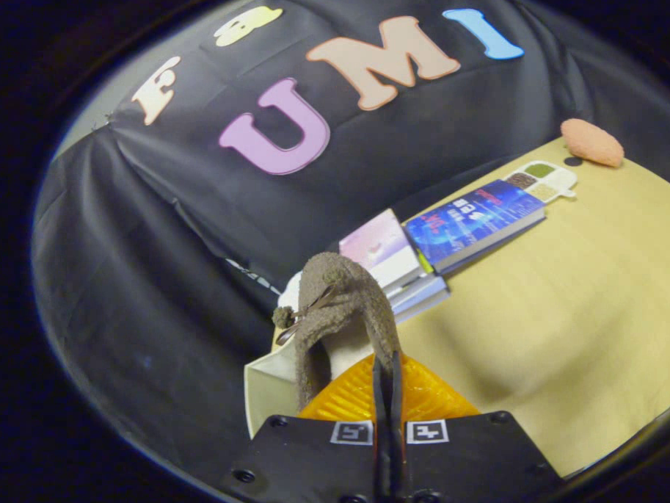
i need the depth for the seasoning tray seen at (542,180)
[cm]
about 39.2 centimetres

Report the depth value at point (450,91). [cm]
about 49.3 centimetres

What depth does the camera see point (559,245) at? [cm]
about 29.0 centimetres

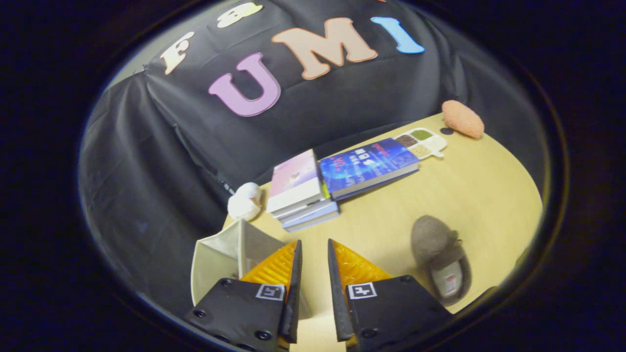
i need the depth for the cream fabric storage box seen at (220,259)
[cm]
about 35.0 centimetres

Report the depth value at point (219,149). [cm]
about 72.0 centimetres

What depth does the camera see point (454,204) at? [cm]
about 27.7 centimetres

